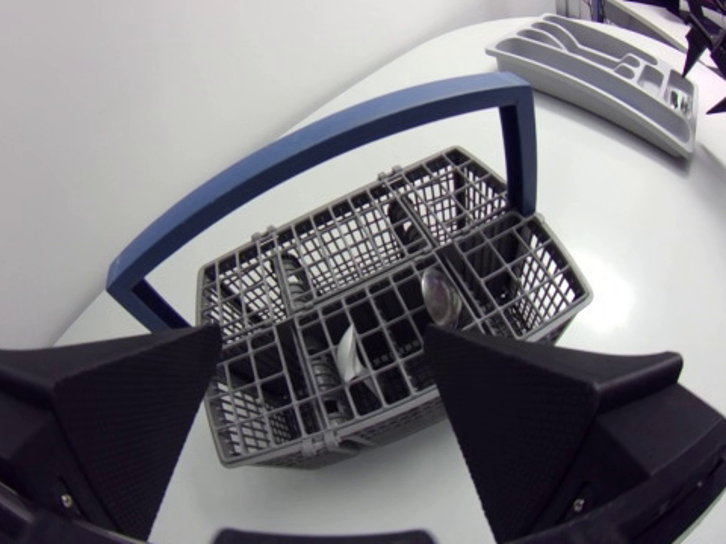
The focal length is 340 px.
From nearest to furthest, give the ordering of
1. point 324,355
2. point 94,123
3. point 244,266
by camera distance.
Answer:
point 324,355 → point 244,266 → point 94,123

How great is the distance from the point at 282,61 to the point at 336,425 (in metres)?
0.54

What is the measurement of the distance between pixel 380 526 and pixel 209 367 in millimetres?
214

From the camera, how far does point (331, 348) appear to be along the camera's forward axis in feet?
0.57

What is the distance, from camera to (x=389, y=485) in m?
0.23

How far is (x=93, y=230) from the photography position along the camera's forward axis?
40.1 cm

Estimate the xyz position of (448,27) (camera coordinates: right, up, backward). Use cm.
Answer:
(22.9, 58.6, -66.5)

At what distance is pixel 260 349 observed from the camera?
0.18 m

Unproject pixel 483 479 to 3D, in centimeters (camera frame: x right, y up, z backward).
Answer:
(3.2, -5.3, -7.2)

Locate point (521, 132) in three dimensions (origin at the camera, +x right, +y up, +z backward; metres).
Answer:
(0.076, 0.064, -0.140)

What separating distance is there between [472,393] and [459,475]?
193 millimetres

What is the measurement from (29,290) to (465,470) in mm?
635

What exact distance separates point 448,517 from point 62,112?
23.84 inches

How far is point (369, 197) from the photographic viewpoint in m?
0.23

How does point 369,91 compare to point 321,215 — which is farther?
point 369,91

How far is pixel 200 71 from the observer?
1.289 feet

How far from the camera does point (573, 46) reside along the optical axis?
454 millimetres

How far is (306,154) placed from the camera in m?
0.11

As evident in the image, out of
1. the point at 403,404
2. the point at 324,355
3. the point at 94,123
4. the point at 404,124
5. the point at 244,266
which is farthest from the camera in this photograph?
the point at 94,123

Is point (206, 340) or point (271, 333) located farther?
point (271, 333)

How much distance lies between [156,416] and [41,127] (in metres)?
0.47

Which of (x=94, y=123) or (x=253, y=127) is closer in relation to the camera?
(x=94, y=123)

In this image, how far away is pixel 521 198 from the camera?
0.18 metres
